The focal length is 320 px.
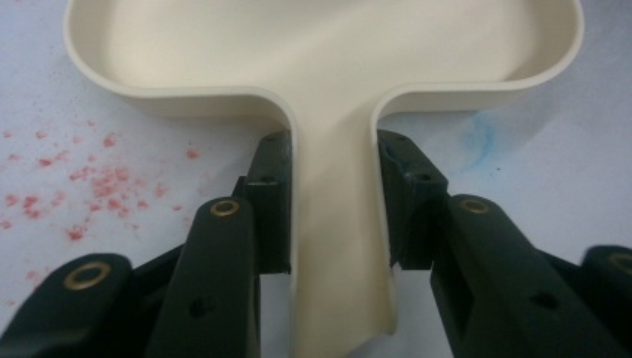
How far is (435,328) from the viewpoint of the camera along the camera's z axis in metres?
0.12

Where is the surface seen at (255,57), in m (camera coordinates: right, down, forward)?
(-0.022, -0.044, 0.117)

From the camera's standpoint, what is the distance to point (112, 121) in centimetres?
12.6

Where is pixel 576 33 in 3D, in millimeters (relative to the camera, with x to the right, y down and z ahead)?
(83, -46, 102)

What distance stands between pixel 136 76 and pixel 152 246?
61mm

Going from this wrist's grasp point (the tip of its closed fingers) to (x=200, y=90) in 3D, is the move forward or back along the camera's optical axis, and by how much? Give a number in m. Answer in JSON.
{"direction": "back", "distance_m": 0.017}

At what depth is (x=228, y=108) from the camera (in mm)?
101

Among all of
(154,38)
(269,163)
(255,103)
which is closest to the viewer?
(269,163)

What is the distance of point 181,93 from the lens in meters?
0.09

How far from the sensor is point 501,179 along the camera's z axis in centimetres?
12.7

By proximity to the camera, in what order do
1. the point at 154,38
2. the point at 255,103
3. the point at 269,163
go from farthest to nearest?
the point at 154,38 → the point at 255,103 → the point at 269,163

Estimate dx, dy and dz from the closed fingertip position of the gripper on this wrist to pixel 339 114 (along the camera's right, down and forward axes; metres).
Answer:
(0.003, -0.018, 0.003)

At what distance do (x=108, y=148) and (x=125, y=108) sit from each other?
0.68 inches

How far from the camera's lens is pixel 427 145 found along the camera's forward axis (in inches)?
5.06

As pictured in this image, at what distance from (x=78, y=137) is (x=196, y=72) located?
0.06 meters

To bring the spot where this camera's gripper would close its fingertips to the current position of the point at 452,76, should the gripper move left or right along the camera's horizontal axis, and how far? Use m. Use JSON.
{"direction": "right", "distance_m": 0.045}

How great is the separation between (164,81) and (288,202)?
0.07 m

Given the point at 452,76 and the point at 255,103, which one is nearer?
the point at 255,103

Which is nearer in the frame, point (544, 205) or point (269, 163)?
point (269, 163)

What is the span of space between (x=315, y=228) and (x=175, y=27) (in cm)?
9.0

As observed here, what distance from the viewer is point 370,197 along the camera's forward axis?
96 millimetres

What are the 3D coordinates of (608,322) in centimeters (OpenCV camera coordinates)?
(4.6, 2.3, 5.1)

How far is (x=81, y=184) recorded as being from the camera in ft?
0.40

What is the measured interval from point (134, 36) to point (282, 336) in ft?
0.39

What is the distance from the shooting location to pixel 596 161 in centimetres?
12.9

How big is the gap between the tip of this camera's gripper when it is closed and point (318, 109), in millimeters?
20

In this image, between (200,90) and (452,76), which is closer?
(200,90)
